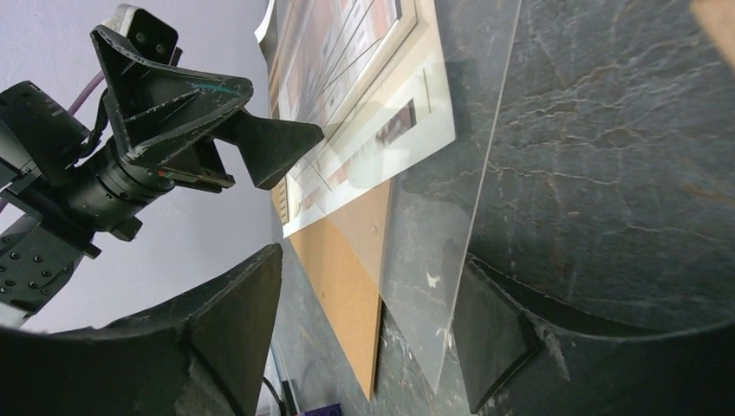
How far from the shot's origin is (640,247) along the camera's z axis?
0.085 meters

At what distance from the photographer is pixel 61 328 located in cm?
64.7

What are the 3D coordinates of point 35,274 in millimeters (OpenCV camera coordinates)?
(-258, 51, 290)

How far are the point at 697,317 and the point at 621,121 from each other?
45 mm

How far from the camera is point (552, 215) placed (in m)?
0.107

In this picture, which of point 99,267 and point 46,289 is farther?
point 99,267

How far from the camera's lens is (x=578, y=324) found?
0.233 ft

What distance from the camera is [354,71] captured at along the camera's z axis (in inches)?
8.97

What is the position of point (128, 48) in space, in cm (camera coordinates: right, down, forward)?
(-15.2, -10.3, 23.8)

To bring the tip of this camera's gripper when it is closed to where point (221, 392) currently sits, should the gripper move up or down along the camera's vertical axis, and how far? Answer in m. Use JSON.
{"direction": "down", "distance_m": 0.025}

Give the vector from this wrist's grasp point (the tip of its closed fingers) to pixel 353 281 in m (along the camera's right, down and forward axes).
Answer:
(-0.007, 0.033, 0.108)

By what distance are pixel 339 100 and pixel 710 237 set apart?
0.717 ft

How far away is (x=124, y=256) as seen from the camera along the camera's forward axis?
25.54 inches

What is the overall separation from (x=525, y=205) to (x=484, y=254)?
0.087 feet

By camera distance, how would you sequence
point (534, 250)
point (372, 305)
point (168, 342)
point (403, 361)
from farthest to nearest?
point (372, 305) > point (403, 361) > point (534, 250) > point (168, 342)

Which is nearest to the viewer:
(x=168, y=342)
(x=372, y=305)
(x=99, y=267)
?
(x=168, y=342)

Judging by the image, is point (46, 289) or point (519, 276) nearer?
point (519, 276)

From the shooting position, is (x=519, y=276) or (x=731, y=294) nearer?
(x=731, y=294)

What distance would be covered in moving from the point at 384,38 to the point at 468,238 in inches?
4.33

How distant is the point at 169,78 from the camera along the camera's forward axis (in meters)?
0.231

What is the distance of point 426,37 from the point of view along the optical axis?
0.153m

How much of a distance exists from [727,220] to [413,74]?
0.401ft

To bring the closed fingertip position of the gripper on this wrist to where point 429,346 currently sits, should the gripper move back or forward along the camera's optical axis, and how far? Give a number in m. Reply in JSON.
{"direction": "forward", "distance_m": 0.026}

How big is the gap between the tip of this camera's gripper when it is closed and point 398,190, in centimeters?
5.4

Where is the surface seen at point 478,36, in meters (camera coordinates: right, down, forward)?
(0.039, -0.060, 0.130)

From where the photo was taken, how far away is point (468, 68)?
0.136 metres

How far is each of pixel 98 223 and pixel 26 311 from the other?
0.090 m
